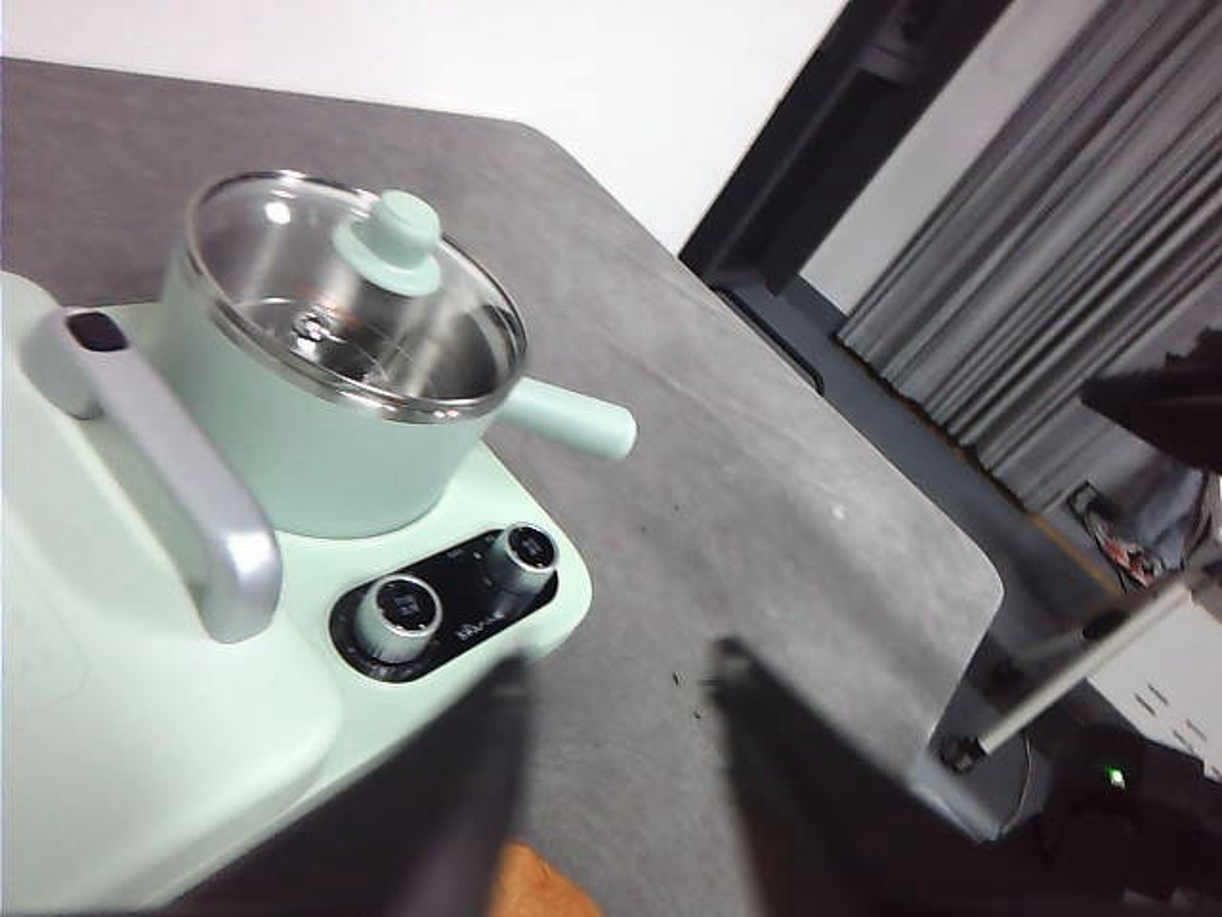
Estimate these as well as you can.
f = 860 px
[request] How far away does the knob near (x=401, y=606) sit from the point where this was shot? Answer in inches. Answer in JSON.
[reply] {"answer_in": 14.4}
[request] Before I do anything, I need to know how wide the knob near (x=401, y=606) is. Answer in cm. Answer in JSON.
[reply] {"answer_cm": 3.2}
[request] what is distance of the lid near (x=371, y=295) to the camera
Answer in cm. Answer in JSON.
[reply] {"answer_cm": 38.0}
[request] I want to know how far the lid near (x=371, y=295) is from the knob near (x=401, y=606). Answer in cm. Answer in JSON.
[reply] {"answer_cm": 13.6}
